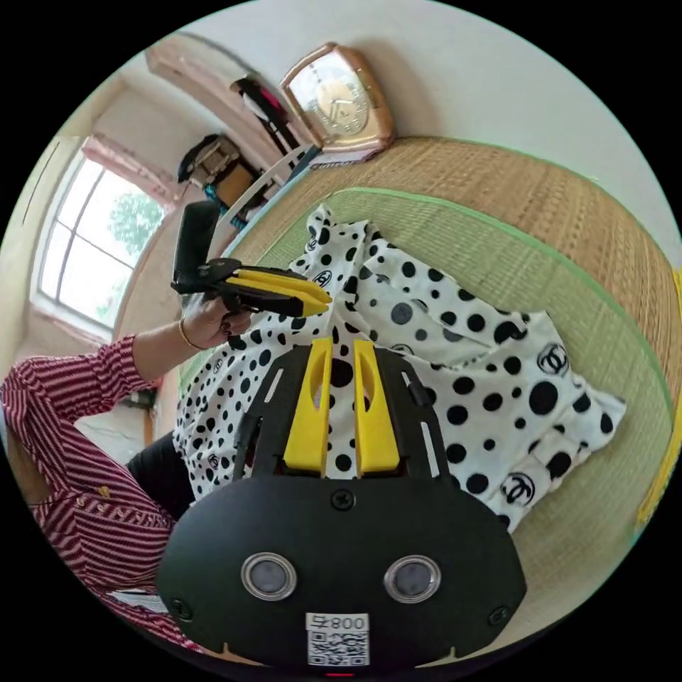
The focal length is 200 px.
[request] Which one is closer to the lens, the spot at pixel (199, 365) or the spot at pixel (339, 418), in this image?
[reply] spot at pixel (339, 418)
[request] Which one is closer to the lens, the spot at pixel (292, 298) or the spot at pixel (403, 388), in this image?
[reply] spot at pixel (403, 388)
[request] Which one is closer to the lens, the spot at pixel (358, 187) or the spot at pixel (339, 285), in this image?
[reply] spot at pixel (339, 285)
[request] Estimate the camera's range to the spot at pixel (222, 300). I need it in centimeters. No need to be exact. Number only.
[reply] 17
